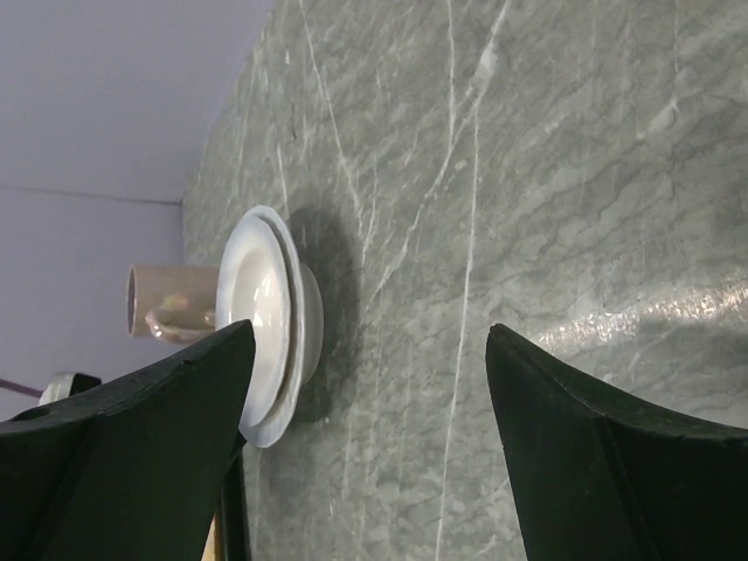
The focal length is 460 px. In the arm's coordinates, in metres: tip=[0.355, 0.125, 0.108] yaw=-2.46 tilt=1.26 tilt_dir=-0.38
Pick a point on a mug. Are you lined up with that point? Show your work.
Mug: pixel (170, 298)
Going straight down, the gripper lands at: (557, 332)
Error right in the picture ~ -0.433 m
Error up in the picture ~ 0.032 m
Picture right, in the arm's axes = (cos(yaw), sin(yaw)) = (cos(-2.46), sin(-2.46)) = (-0.777, -0.630)
Picture up, in the arm's axes = (-sin(yaw), cos(yaw)) = (0.630, -0.777)
Move = error right * picture right + error up * picture up = -0.433 * (-0.777, -0.630) + 0.032 * (0.630, -0.777) = (0.357, 0.248) m
New position = tip + move = (0.355, 0.125) + (0.357, 0.248) = (0.712, 0.373) m
Length of the move = sqrt(0.357**2 + 0.248**2) = 0.435 m
Lined up (within 0.02 m)? 0.435 >= 0.02, so no
